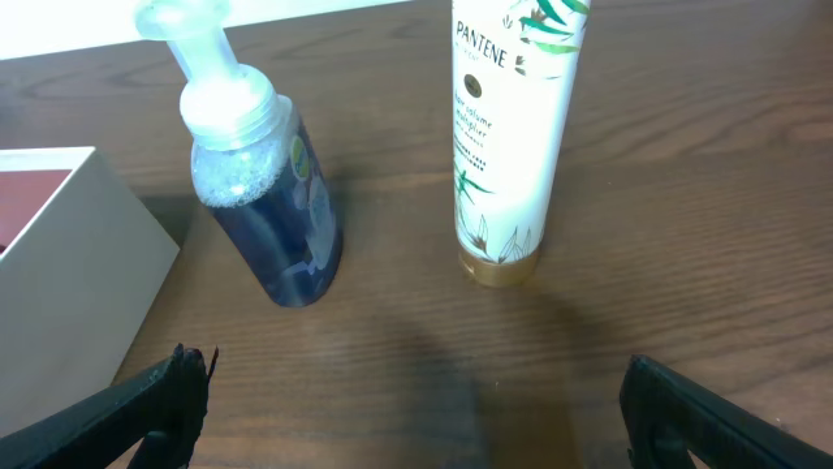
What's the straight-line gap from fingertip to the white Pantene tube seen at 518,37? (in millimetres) 113 millimetres.
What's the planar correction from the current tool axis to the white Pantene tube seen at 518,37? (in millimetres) Right 34 millimetres and up 72 millimetres.
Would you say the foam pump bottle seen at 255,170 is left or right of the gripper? Left.
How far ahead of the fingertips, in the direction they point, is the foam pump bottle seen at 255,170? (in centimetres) 11.1 centimetres.
